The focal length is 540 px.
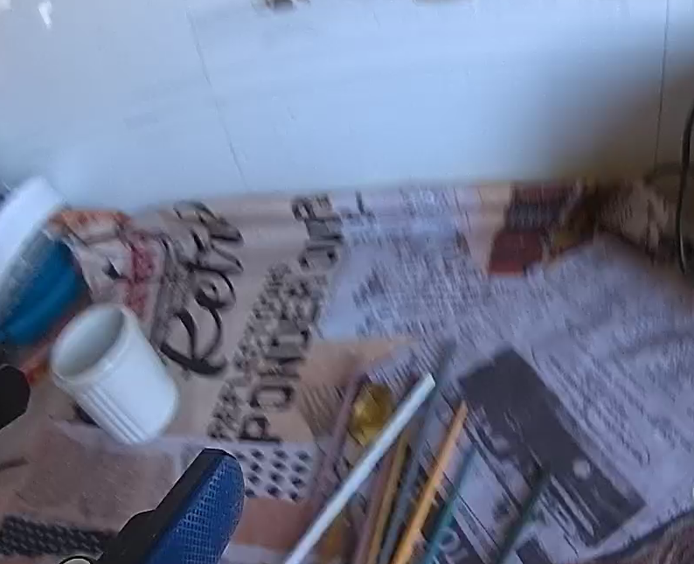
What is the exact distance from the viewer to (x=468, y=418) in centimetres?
38.0

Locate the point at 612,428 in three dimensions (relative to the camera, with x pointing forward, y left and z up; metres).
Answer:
(0.340, -0.185, -0.105)

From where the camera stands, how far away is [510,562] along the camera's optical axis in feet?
0.96

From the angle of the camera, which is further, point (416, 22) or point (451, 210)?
point (451, 210)

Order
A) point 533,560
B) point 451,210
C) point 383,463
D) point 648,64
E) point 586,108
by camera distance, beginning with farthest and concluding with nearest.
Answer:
point 451,210 → point 586,108 → point 648,64 → point 383,463 → point 533,560

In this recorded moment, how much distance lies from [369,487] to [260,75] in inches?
15.25

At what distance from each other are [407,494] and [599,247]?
0.995 feet

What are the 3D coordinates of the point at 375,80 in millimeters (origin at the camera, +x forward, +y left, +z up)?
(486, -21, 189)

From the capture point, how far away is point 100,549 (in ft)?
1.22

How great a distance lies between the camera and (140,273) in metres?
0.64

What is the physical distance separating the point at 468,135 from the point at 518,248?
12.3 cm

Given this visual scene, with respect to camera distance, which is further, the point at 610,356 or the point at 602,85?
the point at 602,85

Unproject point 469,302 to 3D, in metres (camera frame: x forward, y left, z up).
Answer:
(0.470, -0.108, -0.018)

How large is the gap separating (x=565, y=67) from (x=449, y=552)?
41.2 cm

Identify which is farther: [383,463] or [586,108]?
[586,108]

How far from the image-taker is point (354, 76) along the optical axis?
0.49 meters

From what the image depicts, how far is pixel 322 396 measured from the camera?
1.426ft

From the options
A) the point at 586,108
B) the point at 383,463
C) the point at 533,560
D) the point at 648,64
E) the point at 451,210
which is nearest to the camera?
the point at 533,560

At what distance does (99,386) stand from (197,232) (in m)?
0.27

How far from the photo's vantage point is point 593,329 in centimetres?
41.0

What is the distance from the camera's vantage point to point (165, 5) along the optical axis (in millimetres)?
467

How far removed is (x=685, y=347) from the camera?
1.206ft

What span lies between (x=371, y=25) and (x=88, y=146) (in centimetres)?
37.4
